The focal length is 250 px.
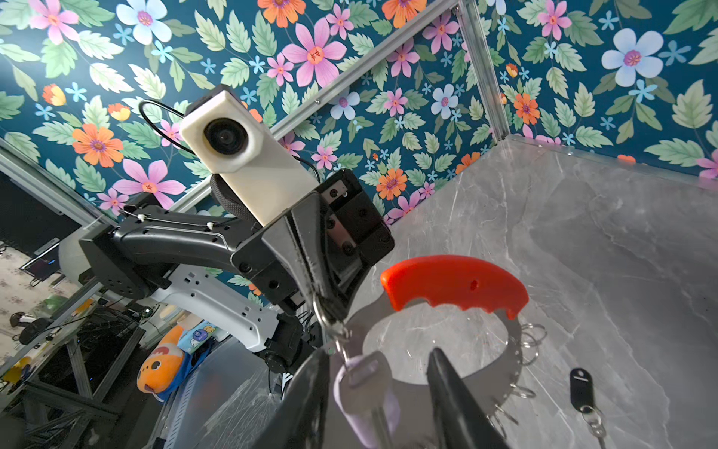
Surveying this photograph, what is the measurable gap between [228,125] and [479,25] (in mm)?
749

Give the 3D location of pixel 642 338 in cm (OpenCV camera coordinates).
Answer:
(33.6, 14.5, 31.6)

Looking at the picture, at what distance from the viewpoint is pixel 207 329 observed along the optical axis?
31.10 inches

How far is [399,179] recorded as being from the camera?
2.636 feet

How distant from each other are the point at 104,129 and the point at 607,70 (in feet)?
3.364

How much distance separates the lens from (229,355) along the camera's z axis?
2.458ft

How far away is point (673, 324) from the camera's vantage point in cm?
30.9

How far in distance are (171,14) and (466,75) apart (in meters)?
0.716

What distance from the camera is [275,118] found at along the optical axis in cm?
63.9

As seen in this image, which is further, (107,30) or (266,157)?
(107,30)

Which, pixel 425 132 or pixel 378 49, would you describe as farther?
pixel 425 132

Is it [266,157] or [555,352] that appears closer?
[266,157]

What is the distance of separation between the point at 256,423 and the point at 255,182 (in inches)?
5.28

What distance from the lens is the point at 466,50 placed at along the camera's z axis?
700 mm

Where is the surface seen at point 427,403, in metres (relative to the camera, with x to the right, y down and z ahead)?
(0.030, 0.103, 0.147)

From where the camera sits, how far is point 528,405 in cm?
33.2

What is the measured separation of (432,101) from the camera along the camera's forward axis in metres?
0.733
